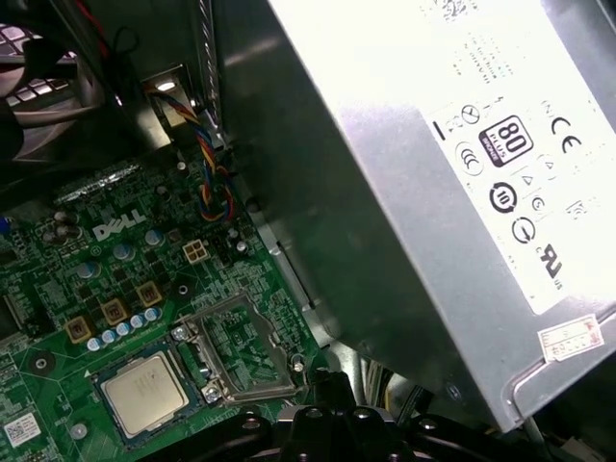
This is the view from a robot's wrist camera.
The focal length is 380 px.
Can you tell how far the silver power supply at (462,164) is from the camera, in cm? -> ~8.1 centimeters
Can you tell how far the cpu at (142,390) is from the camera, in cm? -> ~18.8 centimeters
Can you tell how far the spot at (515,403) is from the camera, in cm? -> ~7.6 centimeters
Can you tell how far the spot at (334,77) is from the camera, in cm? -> ~7.8 centimeters
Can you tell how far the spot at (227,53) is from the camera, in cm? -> ~12.8 centimeters
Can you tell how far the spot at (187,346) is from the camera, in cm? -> ~19.9 centimeters
